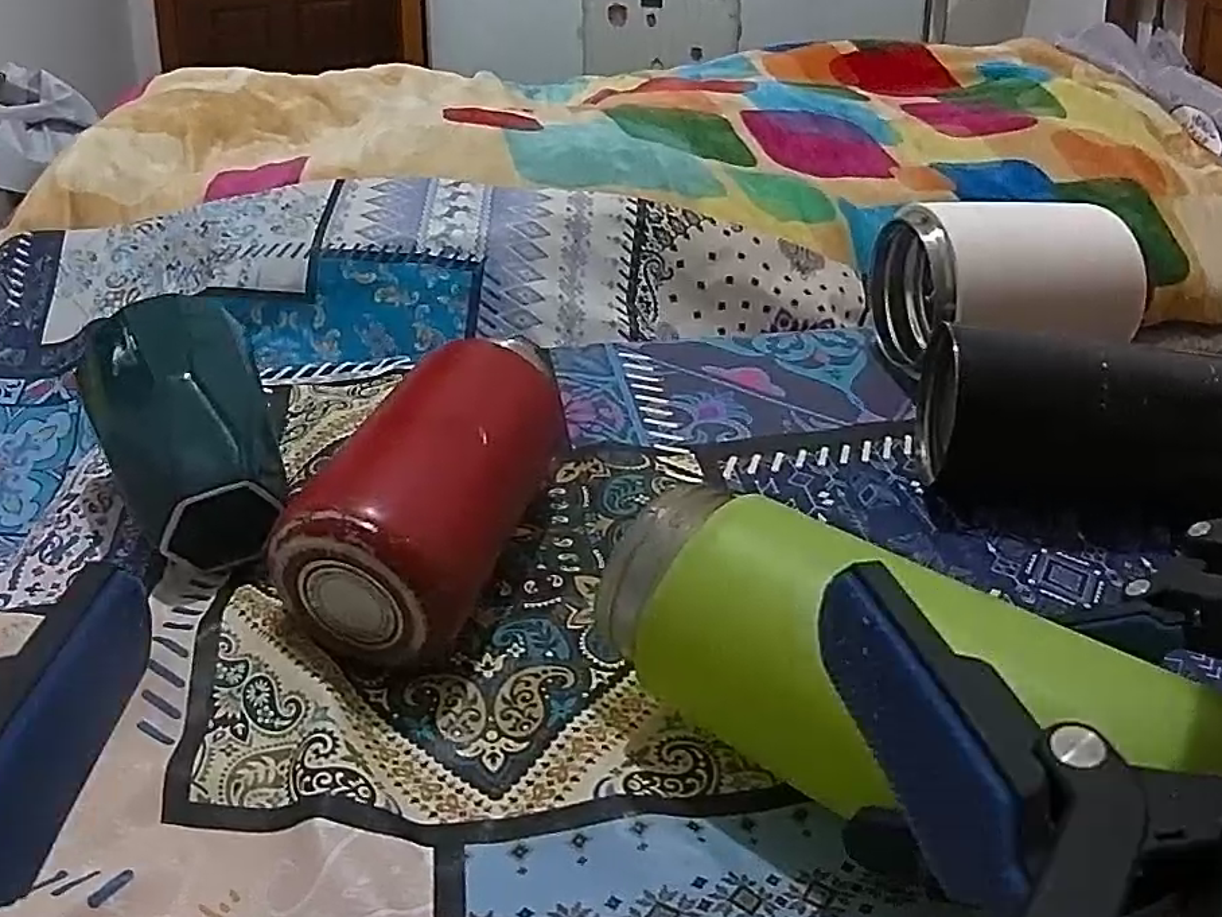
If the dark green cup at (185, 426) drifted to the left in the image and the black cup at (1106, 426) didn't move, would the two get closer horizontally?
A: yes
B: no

B

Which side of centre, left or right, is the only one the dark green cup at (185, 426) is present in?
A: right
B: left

B

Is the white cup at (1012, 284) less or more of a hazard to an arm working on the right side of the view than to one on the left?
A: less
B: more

B

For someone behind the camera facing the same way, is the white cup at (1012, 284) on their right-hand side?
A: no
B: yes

B

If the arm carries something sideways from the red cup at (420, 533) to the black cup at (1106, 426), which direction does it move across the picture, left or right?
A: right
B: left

A

